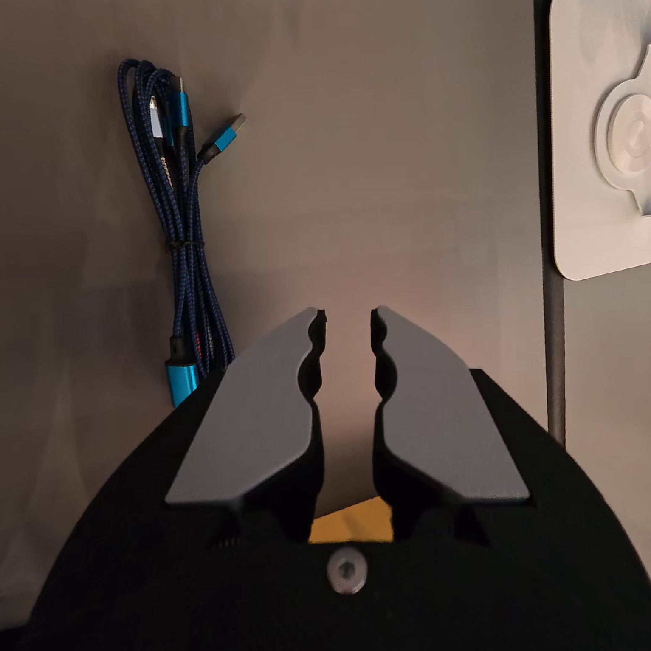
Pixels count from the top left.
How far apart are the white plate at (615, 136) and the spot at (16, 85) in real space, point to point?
The distance of the white plate at (615, 136) from the spot at (16, 85) is about 39.6 centimetres.
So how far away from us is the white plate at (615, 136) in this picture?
The range from the camera to the white plate at (615, 136) is 26.4 centimetres.
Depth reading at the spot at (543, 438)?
By my estimate, the spot at (543, 438) is 7.1 centimetres from the camera.
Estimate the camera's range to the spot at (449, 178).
In camera coordinates, the spot at (449, 178) has a depth of 24.5 centimetres.
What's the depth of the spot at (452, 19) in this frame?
The depth of the spot at (452, 19) is 22.8 centimetres.
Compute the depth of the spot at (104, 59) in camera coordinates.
The distance between the camera and the spot at (104, 59) comes out to 18.6 centimetres.
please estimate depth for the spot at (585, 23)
The spot at (585, 23) sits 25.0 centimetres from the camera.
